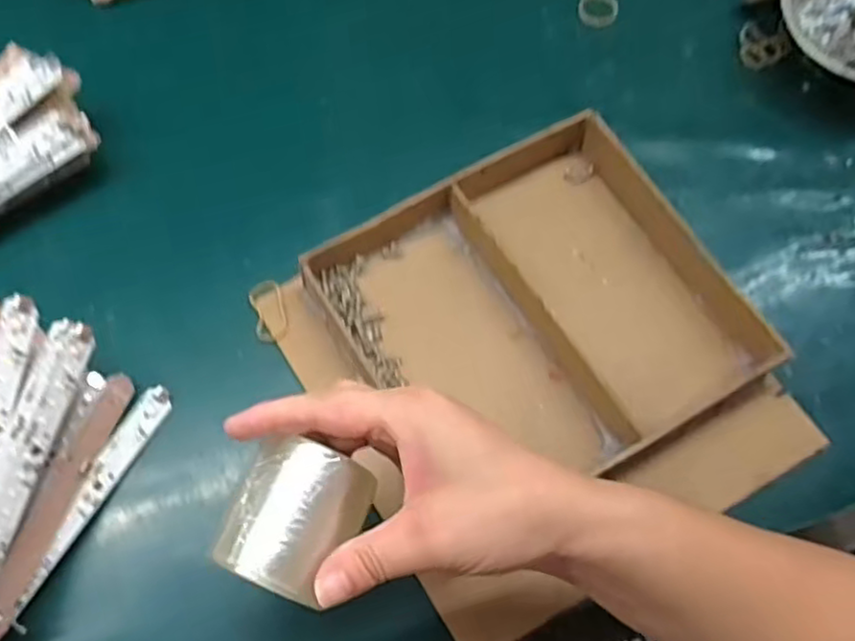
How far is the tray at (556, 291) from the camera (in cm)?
44.1
